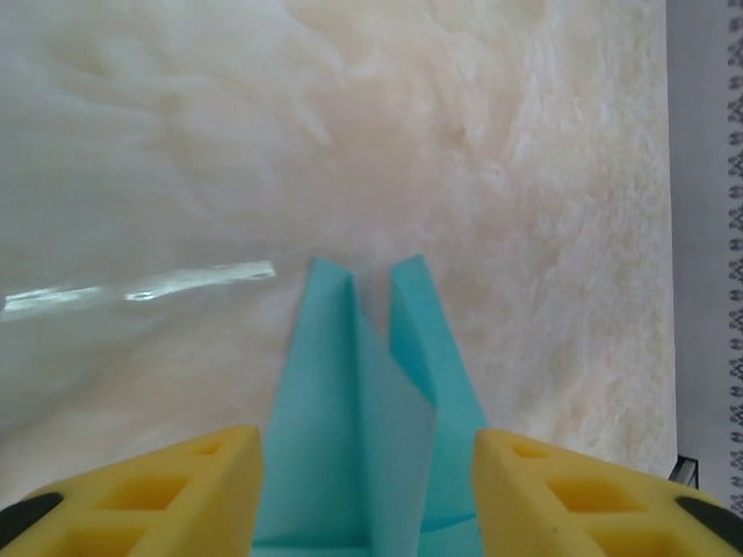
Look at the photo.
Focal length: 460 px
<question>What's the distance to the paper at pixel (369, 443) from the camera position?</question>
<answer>16.6 cm</answer>
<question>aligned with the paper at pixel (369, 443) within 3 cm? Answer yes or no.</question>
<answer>no</answer>
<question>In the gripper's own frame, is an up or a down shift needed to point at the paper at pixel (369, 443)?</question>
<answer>down</answer>
